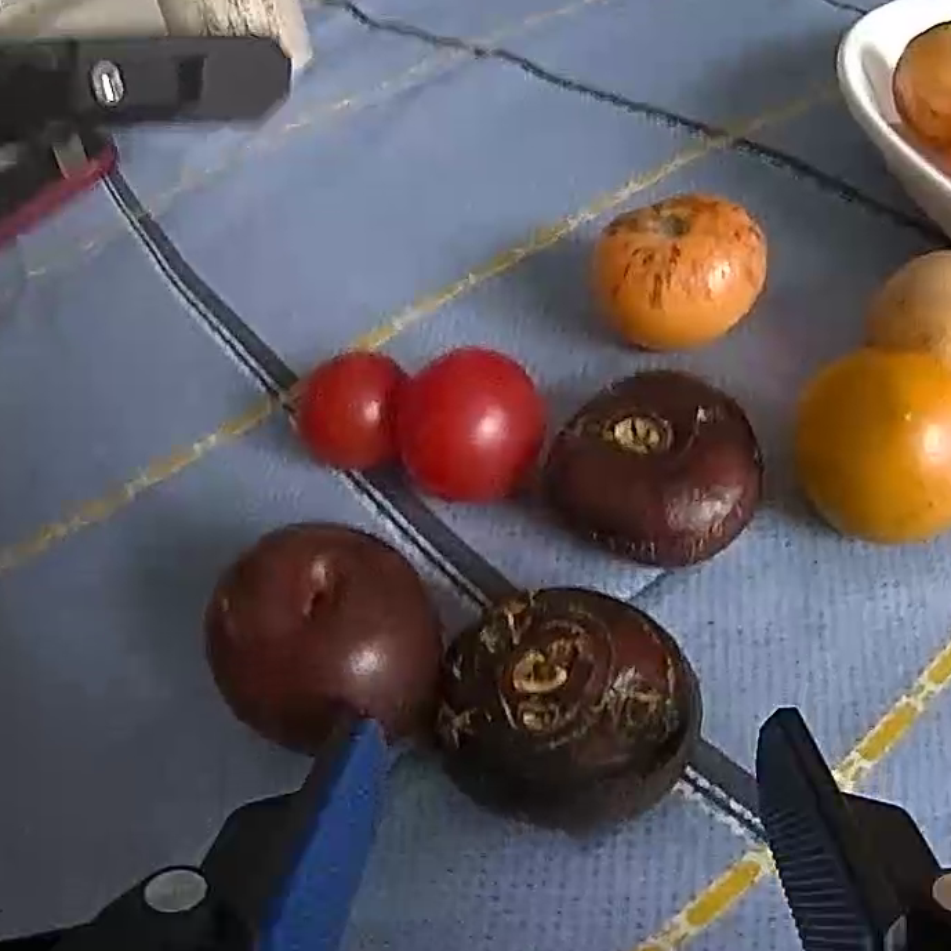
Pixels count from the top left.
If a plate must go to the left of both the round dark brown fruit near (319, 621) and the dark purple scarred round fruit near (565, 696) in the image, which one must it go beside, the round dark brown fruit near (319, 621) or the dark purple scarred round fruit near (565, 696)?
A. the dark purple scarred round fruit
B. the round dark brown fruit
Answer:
B. the round dark brown fruit
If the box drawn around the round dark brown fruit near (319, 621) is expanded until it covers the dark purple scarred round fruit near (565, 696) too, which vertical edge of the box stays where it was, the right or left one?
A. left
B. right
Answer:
A. left
